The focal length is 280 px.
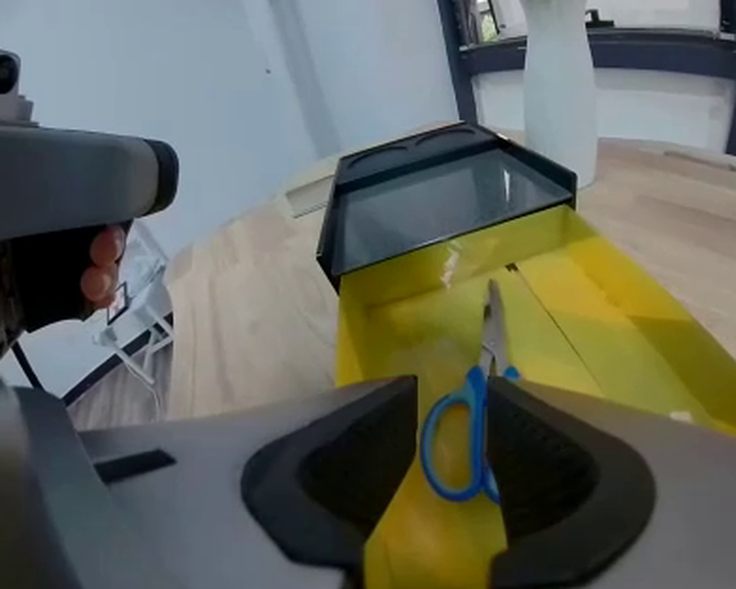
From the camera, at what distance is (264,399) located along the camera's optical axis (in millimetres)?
237

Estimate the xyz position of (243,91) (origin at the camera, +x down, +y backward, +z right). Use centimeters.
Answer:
(-108.3, -135.8, -76.5)

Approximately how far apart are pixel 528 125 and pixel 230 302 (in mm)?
432

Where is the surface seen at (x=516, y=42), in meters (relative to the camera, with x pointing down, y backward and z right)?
(-0.772, -0.574, 0.417)

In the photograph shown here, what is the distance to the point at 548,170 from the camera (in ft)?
0.623

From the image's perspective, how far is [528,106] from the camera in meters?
0.248

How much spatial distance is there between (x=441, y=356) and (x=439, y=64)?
1050mm

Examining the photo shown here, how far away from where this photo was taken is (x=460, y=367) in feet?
0.604

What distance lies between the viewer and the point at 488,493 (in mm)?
125

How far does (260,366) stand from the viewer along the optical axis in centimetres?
26.6

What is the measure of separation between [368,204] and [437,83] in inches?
34.70

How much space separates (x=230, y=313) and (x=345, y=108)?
1.196m

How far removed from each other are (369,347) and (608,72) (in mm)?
899

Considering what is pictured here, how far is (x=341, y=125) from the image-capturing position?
131.4cm

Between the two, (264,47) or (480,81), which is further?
(264,47)

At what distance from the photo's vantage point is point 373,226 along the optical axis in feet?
0.798

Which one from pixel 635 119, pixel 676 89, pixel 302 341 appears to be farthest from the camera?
pixel 635 119

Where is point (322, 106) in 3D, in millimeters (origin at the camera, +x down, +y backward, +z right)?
(-997, -1367, -294)

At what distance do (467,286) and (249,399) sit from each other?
0.206 metres

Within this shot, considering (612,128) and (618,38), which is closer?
(618,38)

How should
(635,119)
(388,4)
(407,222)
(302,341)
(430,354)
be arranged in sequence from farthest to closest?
(388,4)
(635,119)
(302,341)
(407,222)
(430,354)

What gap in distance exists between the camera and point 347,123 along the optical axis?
123.9 cm
